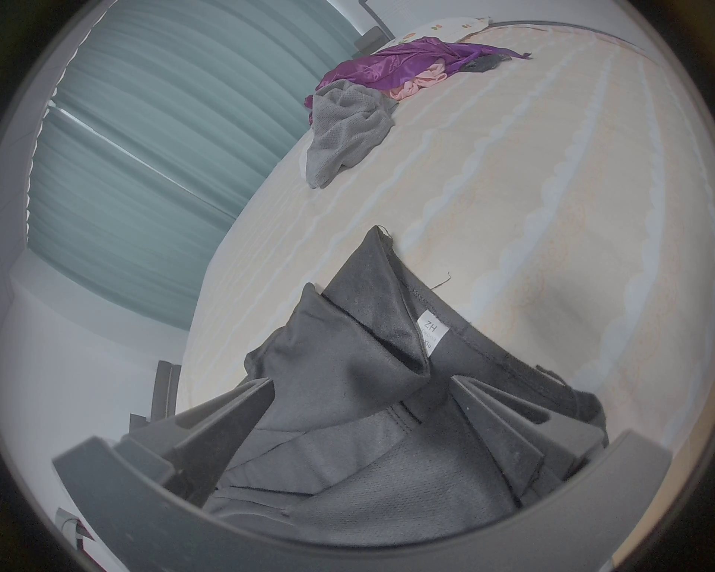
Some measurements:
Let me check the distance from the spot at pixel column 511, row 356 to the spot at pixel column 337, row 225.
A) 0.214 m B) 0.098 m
A
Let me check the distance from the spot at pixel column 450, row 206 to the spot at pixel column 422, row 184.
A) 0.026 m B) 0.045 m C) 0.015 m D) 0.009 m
B
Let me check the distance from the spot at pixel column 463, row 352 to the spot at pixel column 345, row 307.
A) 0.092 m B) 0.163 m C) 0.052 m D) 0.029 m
A
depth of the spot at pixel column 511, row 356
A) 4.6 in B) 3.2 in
B
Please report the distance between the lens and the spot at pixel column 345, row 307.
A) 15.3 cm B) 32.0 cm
A
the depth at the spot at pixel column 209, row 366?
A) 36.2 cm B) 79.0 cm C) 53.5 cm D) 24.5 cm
A
